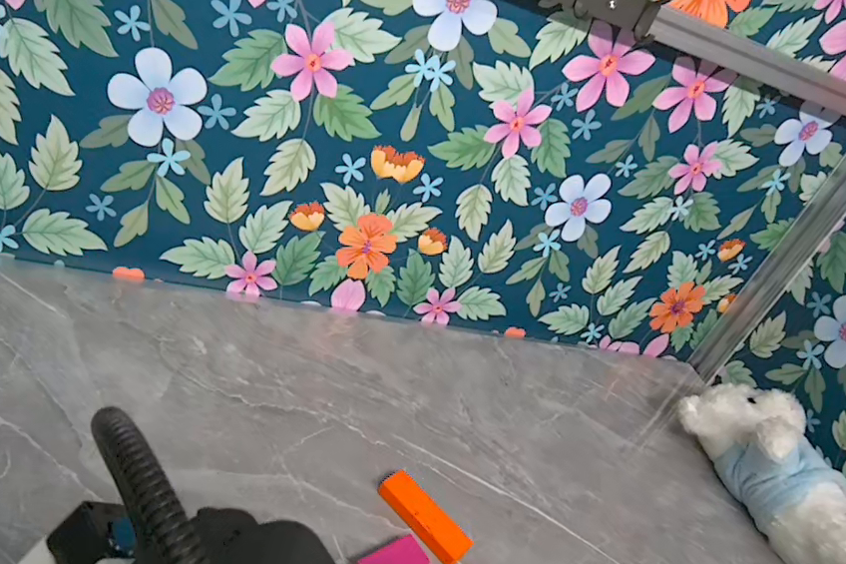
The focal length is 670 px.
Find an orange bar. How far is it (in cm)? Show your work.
Location: (407, 498)
Opposite edges: (388, 477), (461, 557)
Size in the image = sqrt((461 - 388)^2 + (557 - 477)^2) = 108 px
Real size: about 9.0 cm
Depth = focal length * real size / size in the image = 670 * 9.0 / 108 = 55.8 cm
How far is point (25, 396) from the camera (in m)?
0.55
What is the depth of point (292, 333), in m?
0.73
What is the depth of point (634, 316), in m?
0.94
